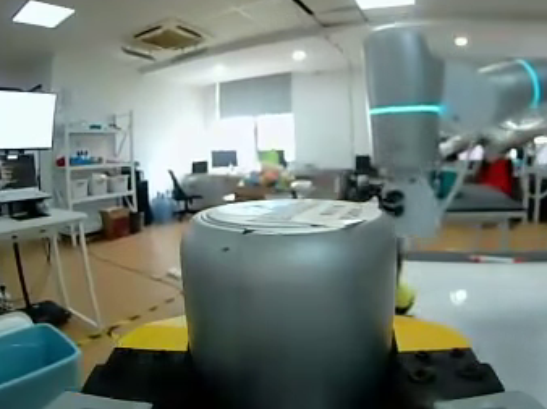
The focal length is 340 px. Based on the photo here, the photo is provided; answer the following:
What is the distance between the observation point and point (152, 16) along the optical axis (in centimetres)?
321.6

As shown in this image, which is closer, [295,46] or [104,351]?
[104,351]

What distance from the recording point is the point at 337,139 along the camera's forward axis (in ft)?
16.02

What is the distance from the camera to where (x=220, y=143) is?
223.31 inches

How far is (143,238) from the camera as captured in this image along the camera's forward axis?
4.20 m

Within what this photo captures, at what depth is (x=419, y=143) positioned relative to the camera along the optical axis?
39.5cm

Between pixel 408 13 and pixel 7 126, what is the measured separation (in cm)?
394.5

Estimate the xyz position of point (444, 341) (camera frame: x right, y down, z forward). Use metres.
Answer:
(0.046, 0.039, 0.081)

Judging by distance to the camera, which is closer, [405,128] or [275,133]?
[405,128]

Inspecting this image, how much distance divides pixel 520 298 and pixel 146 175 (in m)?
5.35

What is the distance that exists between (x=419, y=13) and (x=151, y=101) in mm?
4184

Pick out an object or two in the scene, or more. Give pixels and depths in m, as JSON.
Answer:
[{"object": "probe", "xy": [288, 307], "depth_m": 0.067}]

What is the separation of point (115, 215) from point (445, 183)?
3886 millimetres

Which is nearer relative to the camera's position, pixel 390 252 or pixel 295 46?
pixel 390 252

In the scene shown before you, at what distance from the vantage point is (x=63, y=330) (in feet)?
5.84

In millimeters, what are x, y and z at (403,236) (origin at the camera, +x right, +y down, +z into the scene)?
(168, 44, 421)

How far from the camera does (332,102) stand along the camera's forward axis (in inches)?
190.77

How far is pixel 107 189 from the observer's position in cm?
438.0
